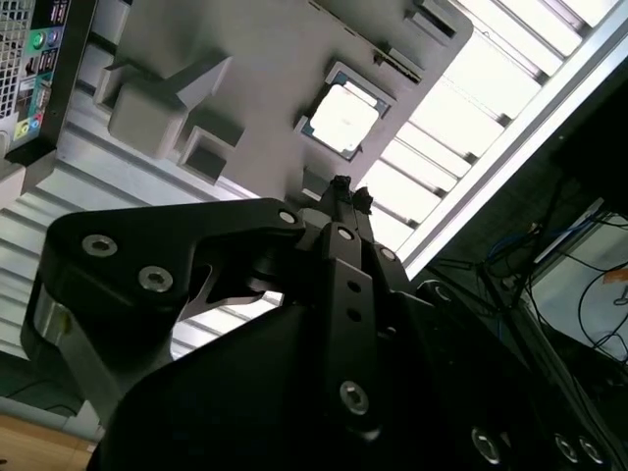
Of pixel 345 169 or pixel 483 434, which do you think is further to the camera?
pixel 345 169

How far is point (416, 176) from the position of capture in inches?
13.81

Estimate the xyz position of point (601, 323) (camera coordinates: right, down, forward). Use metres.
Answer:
(1.052, 0.327, 1.402)

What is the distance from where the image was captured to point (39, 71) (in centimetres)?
27.3

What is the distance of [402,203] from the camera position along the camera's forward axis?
36.5cm

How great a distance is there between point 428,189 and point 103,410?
33.2 cm

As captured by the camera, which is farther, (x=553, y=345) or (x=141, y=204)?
(x=553, y=345)

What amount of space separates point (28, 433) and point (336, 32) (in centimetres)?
96.1

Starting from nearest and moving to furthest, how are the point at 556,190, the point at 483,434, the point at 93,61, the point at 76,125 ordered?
the point at 483,434
the point at 93,61
the point at 76,125
the point at 556,190

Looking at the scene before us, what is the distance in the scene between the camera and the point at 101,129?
1.087ft

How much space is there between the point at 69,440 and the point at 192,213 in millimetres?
978

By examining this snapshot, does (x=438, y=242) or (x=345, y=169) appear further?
(x=438, y=242)

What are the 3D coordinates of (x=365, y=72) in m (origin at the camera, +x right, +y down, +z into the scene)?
(0.041, -0.123, 0.296)

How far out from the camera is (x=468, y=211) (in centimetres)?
36.7

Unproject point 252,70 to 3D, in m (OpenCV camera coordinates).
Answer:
(-0.046, -0.125, 0.297)

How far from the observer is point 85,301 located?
70mm

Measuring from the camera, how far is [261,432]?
0.059m

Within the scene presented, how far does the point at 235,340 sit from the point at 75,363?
0.031 meters

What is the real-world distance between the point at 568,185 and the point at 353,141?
4.038 ft

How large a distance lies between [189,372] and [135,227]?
3.7 cm

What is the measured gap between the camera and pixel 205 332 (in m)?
0.460

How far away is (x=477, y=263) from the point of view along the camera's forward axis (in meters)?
1.377

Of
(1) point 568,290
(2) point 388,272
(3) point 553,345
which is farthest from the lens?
(3) point 553,345
